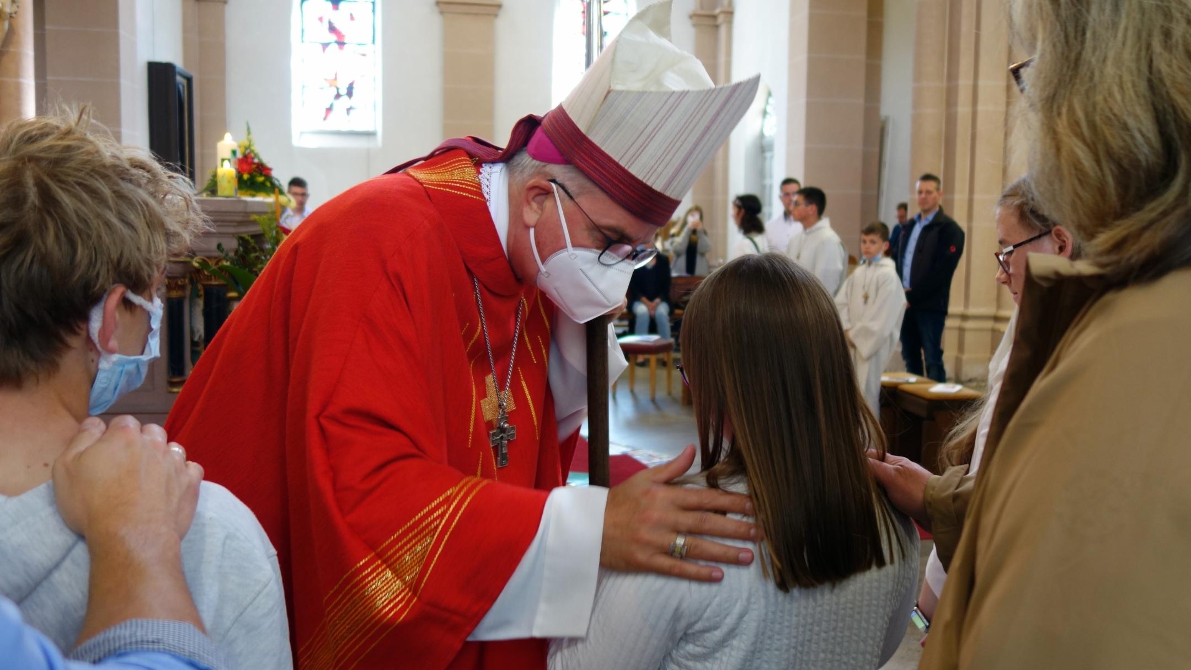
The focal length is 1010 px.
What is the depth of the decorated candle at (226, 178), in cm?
539.1
